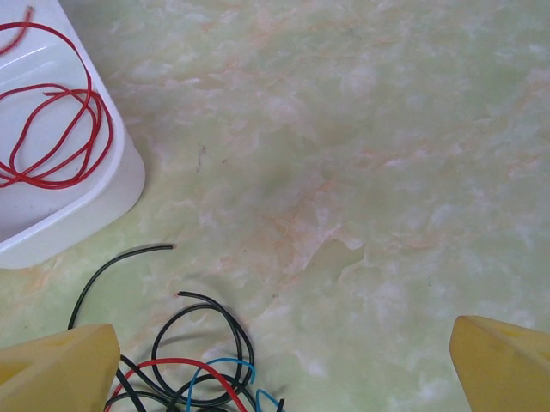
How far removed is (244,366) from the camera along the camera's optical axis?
0.775 ft

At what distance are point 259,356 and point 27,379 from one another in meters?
0.19

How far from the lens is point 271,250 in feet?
0.86

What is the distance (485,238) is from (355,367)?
0.447 ft

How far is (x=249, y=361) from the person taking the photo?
235mm

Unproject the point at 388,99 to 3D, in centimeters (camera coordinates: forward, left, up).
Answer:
(29.5, -9.9, 9.5)

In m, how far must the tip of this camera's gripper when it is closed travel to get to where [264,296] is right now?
0.16

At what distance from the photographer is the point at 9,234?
27.9cm

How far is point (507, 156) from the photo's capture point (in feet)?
0.88

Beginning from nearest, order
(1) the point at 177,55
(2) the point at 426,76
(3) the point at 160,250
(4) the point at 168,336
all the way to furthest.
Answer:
(4) the point at 168,336
(3) the point at 160,250
(2) the point at 426,76
(1) the point at 177,55

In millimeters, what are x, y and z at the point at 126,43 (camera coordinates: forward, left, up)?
(344, 156, 170)

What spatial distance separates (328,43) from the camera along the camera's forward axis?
1.053 ft

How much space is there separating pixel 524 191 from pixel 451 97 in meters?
0.10

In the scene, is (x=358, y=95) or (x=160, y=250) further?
(x=358, y=95)

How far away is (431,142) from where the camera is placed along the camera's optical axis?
278mm

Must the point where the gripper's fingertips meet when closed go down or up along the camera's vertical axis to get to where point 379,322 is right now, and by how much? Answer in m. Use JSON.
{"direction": "down", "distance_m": 0.046}

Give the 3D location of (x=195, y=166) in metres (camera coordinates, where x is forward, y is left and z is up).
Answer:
(0.291, 0.071, 0.035)

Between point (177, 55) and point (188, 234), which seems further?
point (177, 55)

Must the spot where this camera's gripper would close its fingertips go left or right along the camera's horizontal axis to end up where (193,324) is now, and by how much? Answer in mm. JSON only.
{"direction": "left", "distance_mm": 64}

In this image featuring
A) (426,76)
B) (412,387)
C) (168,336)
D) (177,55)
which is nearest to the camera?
(412,387)

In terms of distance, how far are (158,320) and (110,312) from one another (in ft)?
0.13

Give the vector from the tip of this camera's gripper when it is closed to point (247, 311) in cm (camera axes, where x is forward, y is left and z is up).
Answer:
(15.6, 2.4, -4.1)

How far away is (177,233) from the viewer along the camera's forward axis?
27.3cm

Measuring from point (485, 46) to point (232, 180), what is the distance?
0.26 m

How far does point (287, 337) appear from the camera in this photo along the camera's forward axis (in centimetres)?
24.0
